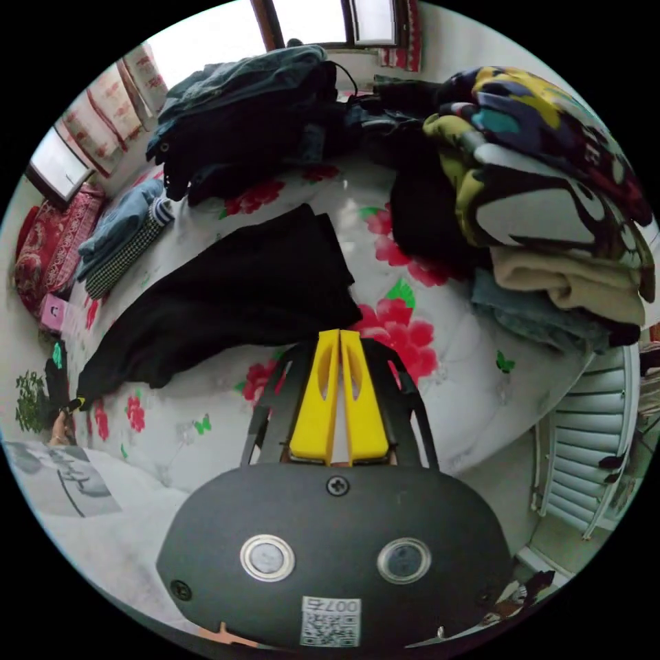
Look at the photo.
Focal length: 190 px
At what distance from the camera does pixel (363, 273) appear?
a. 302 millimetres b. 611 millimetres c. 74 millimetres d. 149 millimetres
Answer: a
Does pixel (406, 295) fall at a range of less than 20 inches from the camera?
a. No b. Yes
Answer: b
